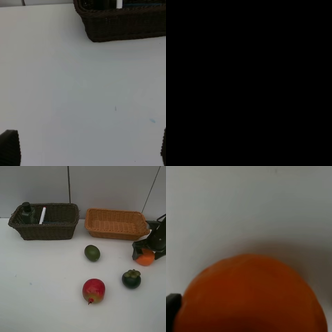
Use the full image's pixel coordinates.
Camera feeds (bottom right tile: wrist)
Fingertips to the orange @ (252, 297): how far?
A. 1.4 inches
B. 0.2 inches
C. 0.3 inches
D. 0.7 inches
A. 1.4 inches
